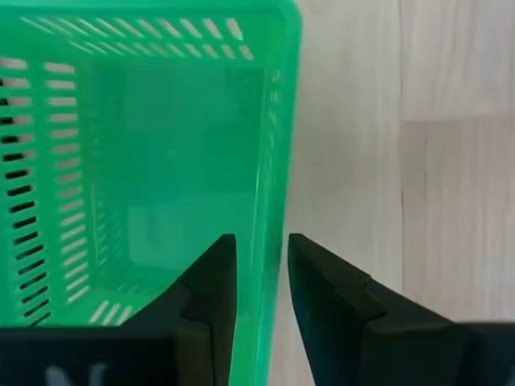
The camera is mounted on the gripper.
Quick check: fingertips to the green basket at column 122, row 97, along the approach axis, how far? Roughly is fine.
Approx. 7 centimeters.
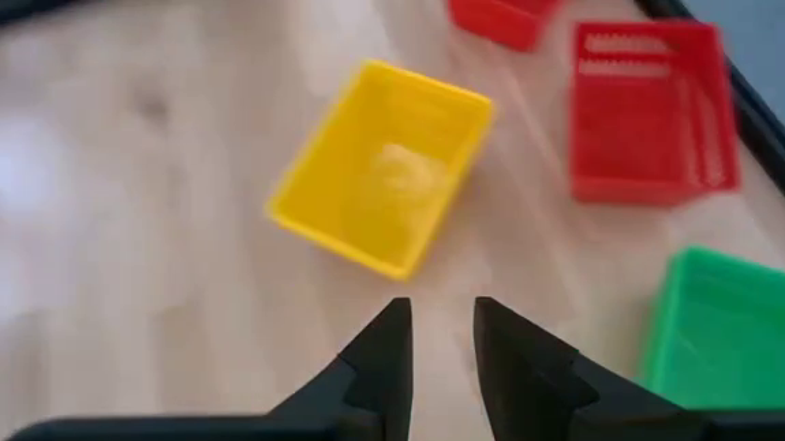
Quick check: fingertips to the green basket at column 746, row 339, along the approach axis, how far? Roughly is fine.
Approx. 17 centimeters.
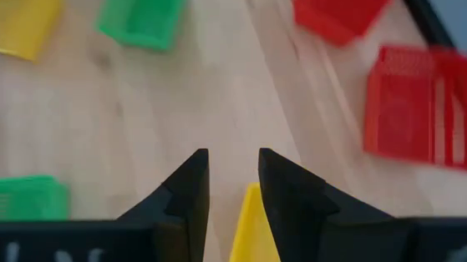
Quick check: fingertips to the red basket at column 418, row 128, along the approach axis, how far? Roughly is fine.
Approx. 26 centimeters.
